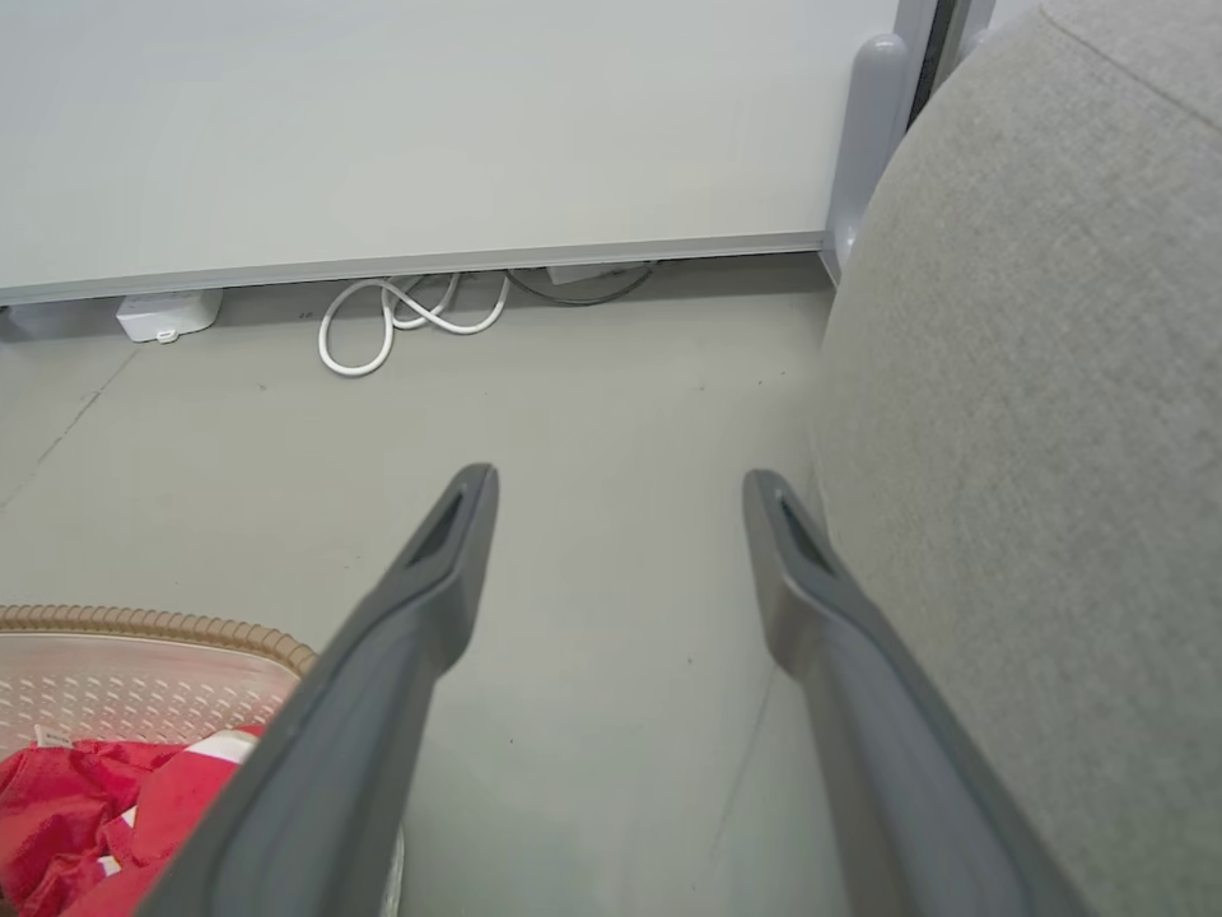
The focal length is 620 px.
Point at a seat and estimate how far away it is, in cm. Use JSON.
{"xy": [1151, 446], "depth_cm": 11.7}
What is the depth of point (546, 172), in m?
0.542
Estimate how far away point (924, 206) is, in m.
0.219
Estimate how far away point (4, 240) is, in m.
0.579
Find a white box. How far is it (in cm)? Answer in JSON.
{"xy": [167, 313], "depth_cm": 65.9}
